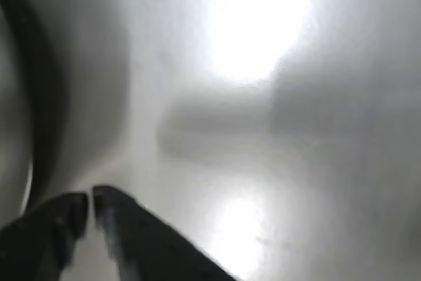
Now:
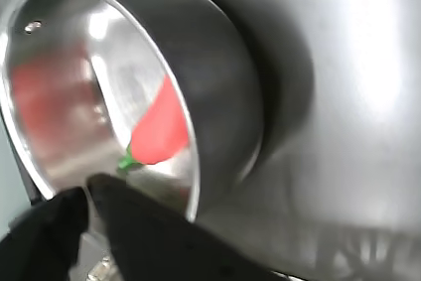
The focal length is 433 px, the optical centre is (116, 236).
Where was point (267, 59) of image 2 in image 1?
[45, 48]
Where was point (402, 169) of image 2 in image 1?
[285, 262]
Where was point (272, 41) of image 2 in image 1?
[54, 16]
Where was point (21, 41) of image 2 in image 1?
out of view
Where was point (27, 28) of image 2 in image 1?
out of view
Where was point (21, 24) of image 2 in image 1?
out of view
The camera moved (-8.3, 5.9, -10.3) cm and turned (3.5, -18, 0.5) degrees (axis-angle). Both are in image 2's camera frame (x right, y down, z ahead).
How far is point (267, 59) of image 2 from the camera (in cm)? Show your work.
Same point in image 1: (45, 48)
Lens distortion: too large to triangulate
Estimated depth ≈ 25.7 cm
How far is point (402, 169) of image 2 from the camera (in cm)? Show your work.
Same point in image 1: (285, 262)
Lens distortion: too large to triangulate
Estimated depth ≈ 21.7 cm
